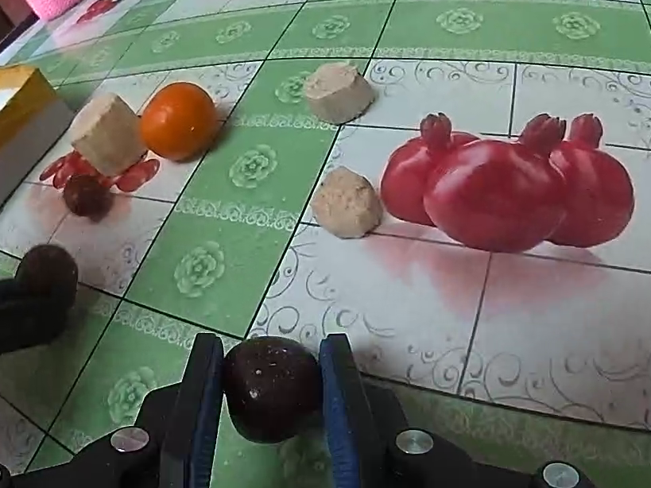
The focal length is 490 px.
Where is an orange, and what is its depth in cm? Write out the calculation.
Position in the image: (178, 122)
Edges: (157, 154), (202, 89)
Span in the image = sqrt((202 - 157)^2 + (154 - 89)^2) = 79 px
True span ≈ 3.4 cm
Depth = focal length * true span / span in the image = 490 * 3.4 / 79 = 21.1 cm
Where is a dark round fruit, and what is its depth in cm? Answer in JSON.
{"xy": [270, 377], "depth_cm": 11.2}
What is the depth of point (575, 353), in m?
0.106
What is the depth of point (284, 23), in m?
0.264
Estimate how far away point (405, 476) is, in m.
0.072
